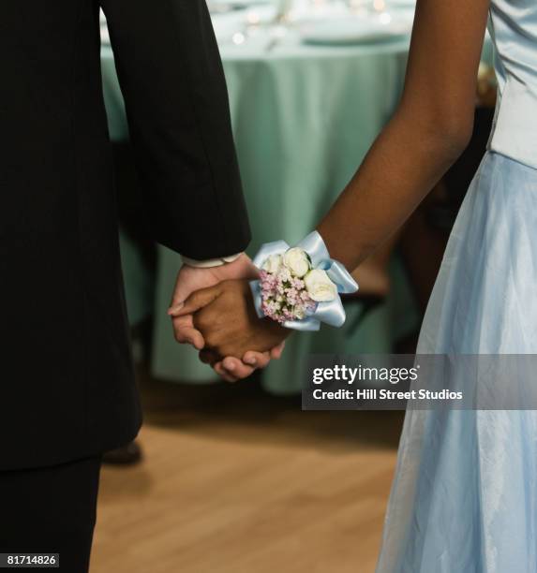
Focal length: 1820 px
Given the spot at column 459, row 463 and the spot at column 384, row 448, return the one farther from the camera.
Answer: The spot at column 384, row 448 is more distant.
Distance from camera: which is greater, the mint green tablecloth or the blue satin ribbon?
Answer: It's the mint green tablecloth.
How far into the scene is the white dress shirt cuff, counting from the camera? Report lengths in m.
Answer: The camera is 2.27m from the white dress shirt cuff.
